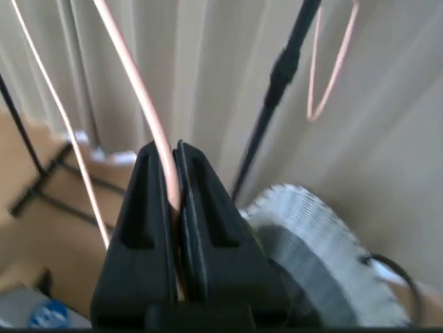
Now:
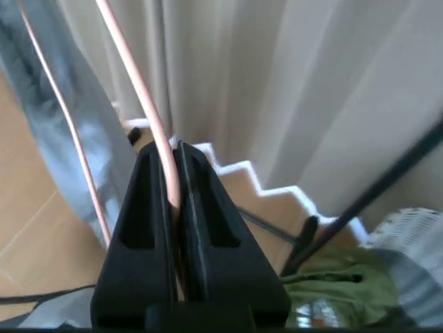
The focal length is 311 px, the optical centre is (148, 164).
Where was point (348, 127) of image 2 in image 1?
[240, 127]
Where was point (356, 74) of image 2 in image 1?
[237, 81]
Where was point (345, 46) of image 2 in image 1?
[222, 57]
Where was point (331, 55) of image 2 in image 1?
[213, 65]
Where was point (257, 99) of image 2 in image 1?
[167, 106]
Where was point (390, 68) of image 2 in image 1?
[258, 75]
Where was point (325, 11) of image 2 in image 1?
[201, 28]
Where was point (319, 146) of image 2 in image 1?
[224, 146]
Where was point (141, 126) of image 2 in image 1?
[73, 138]
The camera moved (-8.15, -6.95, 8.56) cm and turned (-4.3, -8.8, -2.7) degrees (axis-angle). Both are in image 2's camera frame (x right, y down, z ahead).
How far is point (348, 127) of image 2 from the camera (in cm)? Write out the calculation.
In image 1: (240, 127)
Lens distortion: small
Without the rotation = (240, 127) rotated by (4.3, 8.8, 2.7) degrees = (299, 106)
Shift in x = 299 − 348 = -49 px
Pixels from centre = 299 − 148 = 151 px
Depth = (focal length × move right − pixels from centre × move ahead) ÷ shift = (311 × (-8.15) − 151 × 8.56) ÷ (-49) = (-2534.65 − 1292.56) ÷ (-49) = -3827.21 ÷ (-49) = 78.1 cm
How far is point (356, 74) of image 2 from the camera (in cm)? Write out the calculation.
In image 1: (237, 81)
Lens distortion: small
Without the rotation = (237, 81) rotated by (4.3, 8.8, 2.7) degrees = (299, 55)
Shift in x = 299 − 356 = -57 px
Pixels from centre = 299 − 148 = 151 px
Depth = (focal length × move right − pixels from centre × move ahead) ÷ shift = (311 × (-8.15) − 151 × 8.56) ÷ (-57) = (-2534.65 − 1292.56) ÷ (-57) = -3827.21 ÷ (-57) = 67.1 cm
